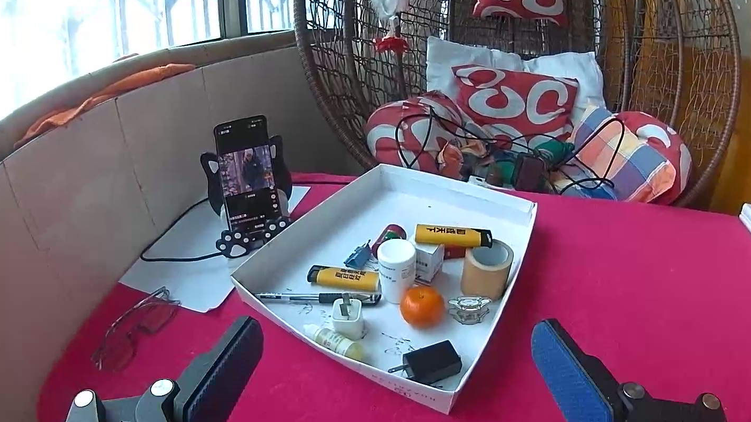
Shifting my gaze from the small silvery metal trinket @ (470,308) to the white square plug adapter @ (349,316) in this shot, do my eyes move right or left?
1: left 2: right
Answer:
1
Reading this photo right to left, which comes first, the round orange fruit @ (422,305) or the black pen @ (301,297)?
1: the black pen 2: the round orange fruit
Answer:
2
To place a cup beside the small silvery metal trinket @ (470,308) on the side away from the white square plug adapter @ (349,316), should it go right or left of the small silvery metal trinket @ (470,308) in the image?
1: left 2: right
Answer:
2
